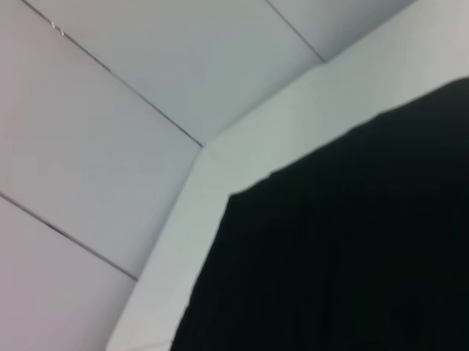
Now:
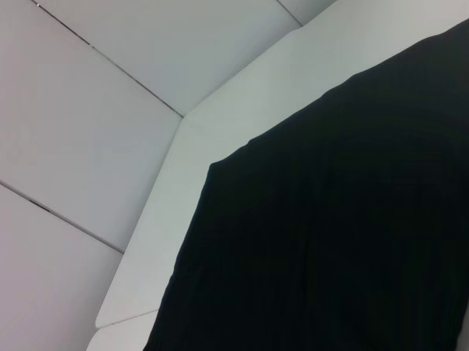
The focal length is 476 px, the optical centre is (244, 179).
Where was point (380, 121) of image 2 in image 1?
[407, 161]
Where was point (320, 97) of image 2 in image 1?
[343, 133]
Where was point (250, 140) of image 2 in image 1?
[271, 172]
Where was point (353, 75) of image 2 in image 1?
[378, 113]
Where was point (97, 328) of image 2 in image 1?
out of view
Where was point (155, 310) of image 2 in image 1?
[169, 342]
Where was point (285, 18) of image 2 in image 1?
[308, 54]
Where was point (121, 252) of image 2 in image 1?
[135, 278]
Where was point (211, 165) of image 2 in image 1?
[229, 195]
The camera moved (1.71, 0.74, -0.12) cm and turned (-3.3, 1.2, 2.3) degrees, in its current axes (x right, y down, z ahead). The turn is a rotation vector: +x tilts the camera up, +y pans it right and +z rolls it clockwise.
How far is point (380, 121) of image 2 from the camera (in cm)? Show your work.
Match in image 1: (407, 161)
Lens distortion: small
With the camera's turn undone = (407, 161) rotated by (3.3, -1.2, -2.3) degrees = (395, 127)
Parallax in x = 395 − 380 = 15 px
Pixels from centre = 395 − 244 = 151 px
Depth = (focal length × move right − pixels from centre × move ahead) / parallax = (476 × 1.71 − 151 × (-0.12)) / 15 = (813.96 − (-18.12)) / 15 = 832.08 / 15 = 55.5 cm
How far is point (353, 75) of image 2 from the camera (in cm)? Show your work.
Match in image 1: (378, 113)
Lens distortion: small
With the camera's turn undone = (378, 113) rotated by (3.3, -1.2, -2.3) degrees = (365, 80)
Parallax in x = 365 − 353 = 12 px
Pixels from centre = 365 − 244 = 121 px
Depth = (focal length × move right − pixels from centre × move ahead) / parallax = (476 × 1.71 − 121 × (-0.12)) / 12 = (813.96 − (-14.52)) / 12 = 828.48 / 12 = 69.0 cm
